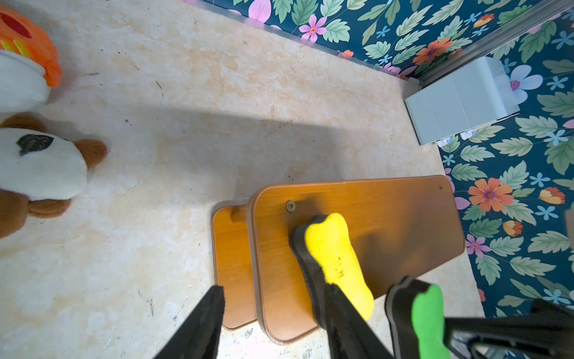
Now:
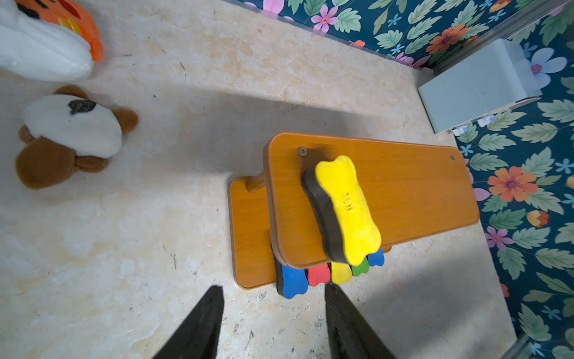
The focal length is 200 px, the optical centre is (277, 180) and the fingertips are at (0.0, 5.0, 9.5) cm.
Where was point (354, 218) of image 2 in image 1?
[346, 286]
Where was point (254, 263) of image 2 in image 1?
[239, 300]
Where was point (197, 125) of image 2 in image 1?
[176, 151]
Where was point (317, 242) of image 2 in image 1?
[306, 309]
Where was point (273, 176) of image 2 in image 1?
[258, 241]
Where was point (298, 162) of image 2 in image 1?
[286, 219]
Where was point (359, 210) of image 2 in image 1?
[352, 275]
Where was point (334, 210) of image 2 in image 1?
[325, 281]
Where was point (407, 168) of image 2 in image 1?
[398, 206]
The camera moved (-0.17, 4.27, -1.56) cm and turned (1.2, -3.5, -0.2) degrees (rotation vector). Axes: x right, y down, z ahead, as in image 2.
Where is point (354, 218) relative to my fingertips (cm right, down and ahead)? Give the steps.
In image 1: (346, 286)
Lens distortion: small
Without the rotation = (346, 286) rotated by (-1.2, 3.5, 0.2) degrees = (360, 294)
Disparity in y = 294 - 218 = 76 px
Pixels from centre = 294 - 180 = 114 px
Depth = (focal length * move down - pixels from centre * move ahead) / disparity = (200 * 4.27 - 114 * (-1.56)) / 76 = (854 - (-177.84)) / 76 = 1031.84 / 76 = 13.6 cm
Right of the camera ~ 5.2 cm
Down from the camera ~ 2.4 cm
Offset = (right, down, depth) - fingertips = (5.2, 2.4, 13.6) - (0.0, 5.0, 9.5) = (5.2, -2.6, 4.1) cm
Is that point where the fingertips would close? no
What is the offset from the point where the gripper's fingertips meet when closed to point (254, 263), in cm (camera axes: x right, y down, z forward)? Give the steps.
In image 1: (239, 300)
Lens distortion: small
Without the rotation = (239, 300) rotated by (-1.2, 3.5, 0.2) degrees = (251, 304)
Disparity in y = 304 - 263 = 41 px
Pixels from centre = 304 - 180 = 124 px
Depth = (focal length * move down - pixels from centre * move ahead) / disparity = (200 * 4.27 - 124 * (-1.56)) / 41 = (854 - (-193.44)) / 41 = 1047.44 / 41 = 25.5 cm
Right of the camera ~ -3.0 cm
Down from the camera ~ 9.9 cm
Offset = (right, down, depth) - fingertips = (-3.0, 9.9, 25.5) - (0.0, 5.0, 9.5) = (-3.0, 4.9, 16.0) cm
Is that point where the fingertips would close? no
